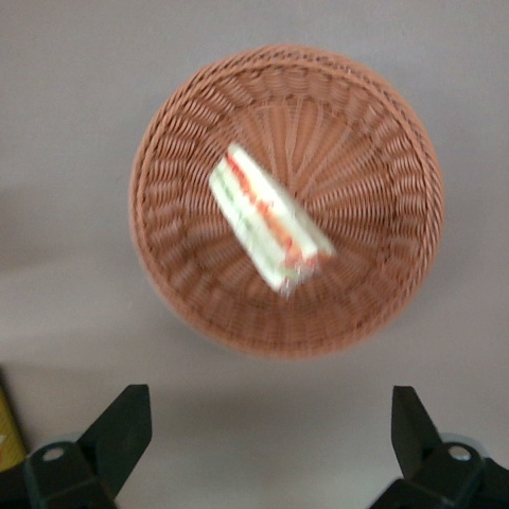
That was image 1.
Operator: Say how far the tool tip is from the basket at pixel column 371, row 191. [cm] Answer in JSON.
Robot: {"estimate_cm": 29.5}
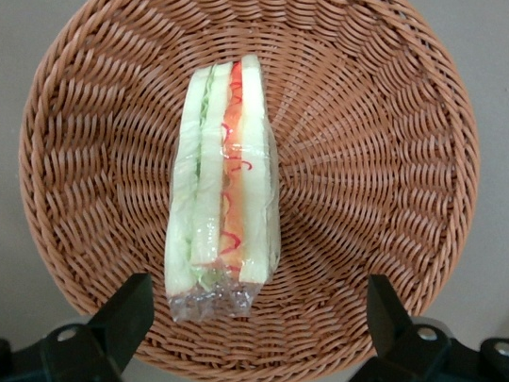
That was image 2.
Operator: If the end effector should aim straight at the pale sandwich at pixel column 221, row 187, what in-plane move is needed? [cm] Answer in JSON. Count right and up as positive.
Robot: {"right_cm": -2.2, "up_cm": 3.7}
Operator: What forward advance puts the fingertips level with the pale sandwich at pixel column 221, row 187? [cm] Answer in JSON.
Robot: {"estimate_cm": 2.7}
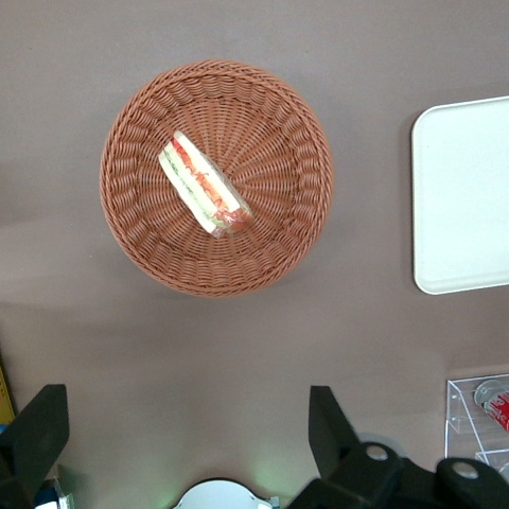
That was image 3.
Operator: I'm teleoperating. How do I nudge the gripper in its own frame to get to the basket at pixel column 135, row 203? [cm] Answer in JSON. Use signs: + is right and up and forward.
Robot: {"right_cm": -10.4, "up_cm": 6.3, "forward_cm": 41.1}
